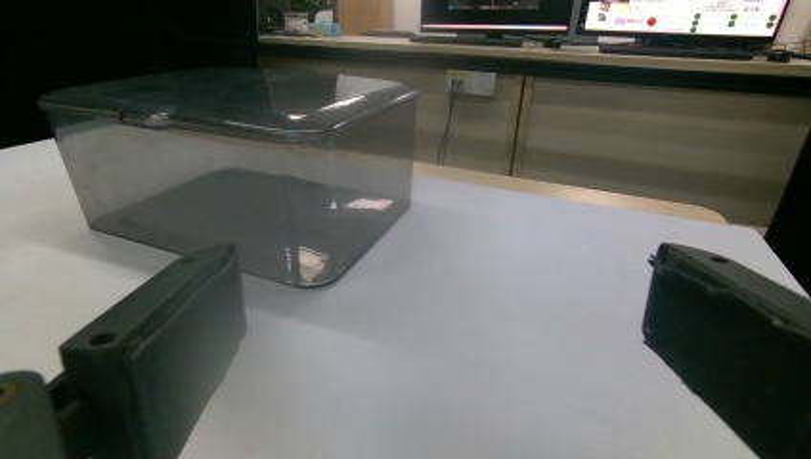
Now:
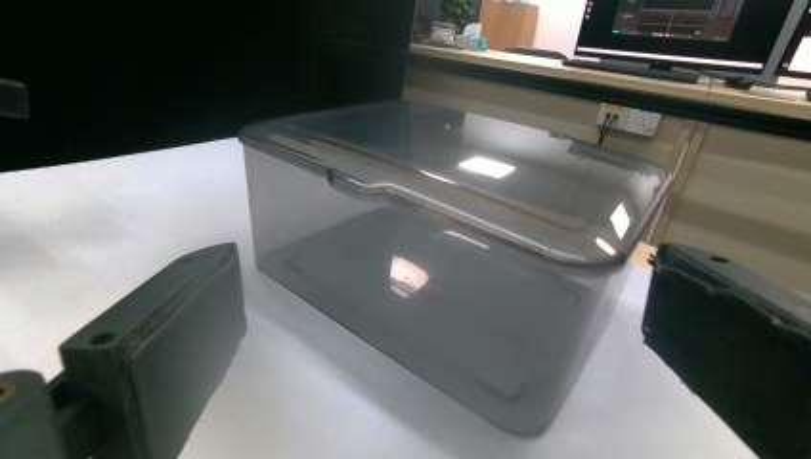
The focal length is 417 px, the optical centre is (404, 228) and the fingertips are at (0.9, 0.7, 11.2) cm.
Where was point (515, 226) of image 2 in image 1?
[260, 122]
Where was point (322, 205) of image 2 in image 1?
[138, 160]
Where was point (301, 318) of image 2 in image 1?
[135, 255]
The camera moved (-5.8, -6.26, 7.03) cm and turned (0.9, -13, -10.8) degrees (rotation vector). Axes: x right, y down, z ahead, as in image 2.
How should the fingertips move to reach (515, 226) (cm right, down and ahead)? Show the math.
In image 1: (260, 122)
Lens distortion: small
With the camera's turn undone = (260, 122) rotated by (-0.9, 13, 10.8) degrees = (380, 118)
Disparity in x = 380 − 515 = -135 px
Pixels from centre = 380 − 404 = -24 px
Depth = (focal length × move right − pixels from centre × move ahead) / disparity = (417 × (-5.8) − (-24) × 7.03) / (-135) = (-2418.6 − (-168.72)) / (-135) = -2249.88 / (-135) = 16.7 cm
Right of the camera = (x − centre x) × depth / focal length = (515 − 404) × 16.7 / 417 = 4.4 cm
Down from the camera = (y − centre y) × depth / focal length = (226 − 228) × 16.7 / 417 = -0.1 cm
From the fingertips = (right, down, depth) − fingertips = (4.4, -0.1, 16.7) − (0.9, 0.7, 11.2) = (3.5, -0.8, 5.5) cm
Would the fingertips close on that exact spot? no
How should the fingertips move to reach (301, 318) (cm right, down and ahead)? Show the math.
In image 1: (135, 255)
Lens distortion: small
With the camera's turn undone = (135, 255) rotated by (-0.9, 13, 10.8) degrees = (252, 221)
Disparity in y = 221 − 318 = -97 px
Pixels from centre = 221 − 228 = -7 px
Depth = (focal length × move down − pixels from centre × move ahead) / disparity = (417 × (-6.26) − (-7) × 7.03) / (-97) = (-2610.42 − (-49.21)) / (-97) = -2561.21 / (-97) = 26.4 cm
Right of the camera = (x − centre x) × depth / focal length = (301 − 404) × 26.4 / 417 = -6.5 cm
Down from the camera = (y − centre y) × depth / focal length = (318 − 228) × 26.4 / 417 = 5.7 cm
From the fingertips = (right, down, depth) − fingertips = (-6.5, 5.7, 26.4) − (0.9, 0.7, 11.2) = (-7.4, 5.0, 15.2) cm
Would the fingertips close on that exact spot? no
